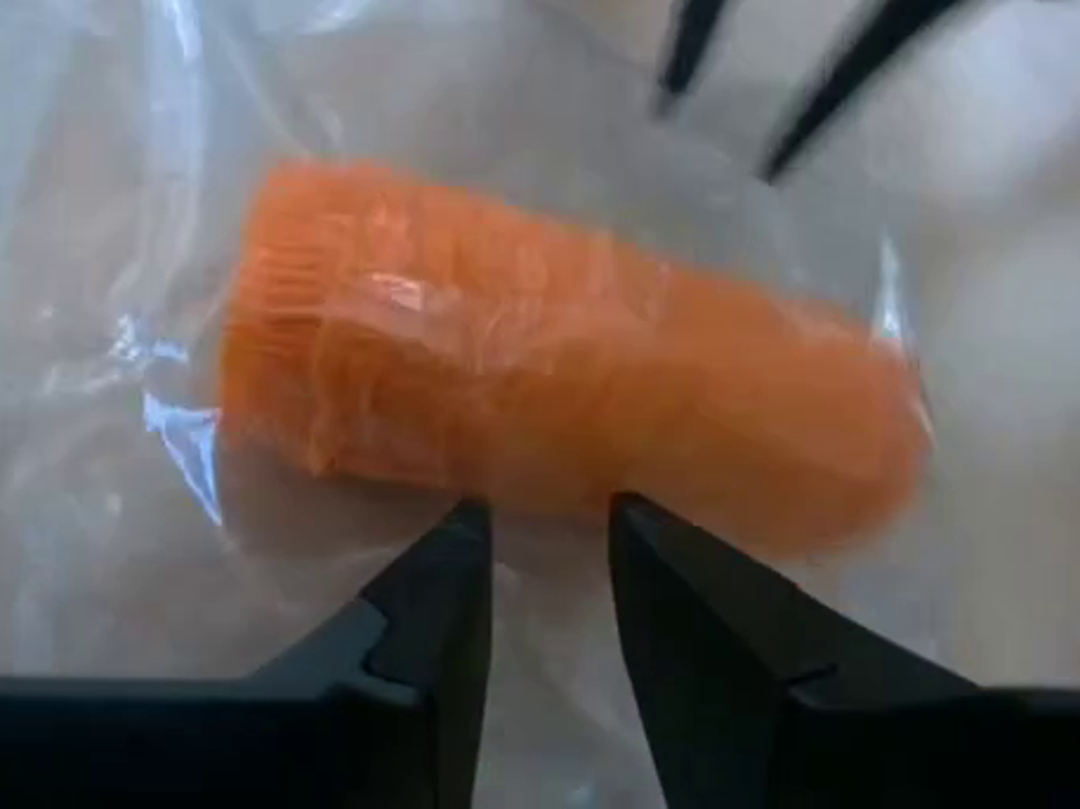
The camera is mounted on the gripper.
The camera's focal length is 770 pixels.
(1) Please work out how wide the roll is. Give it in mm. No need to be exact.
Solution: 43 mm
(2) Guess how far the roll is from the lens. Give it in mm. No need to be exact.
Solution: 102 mm
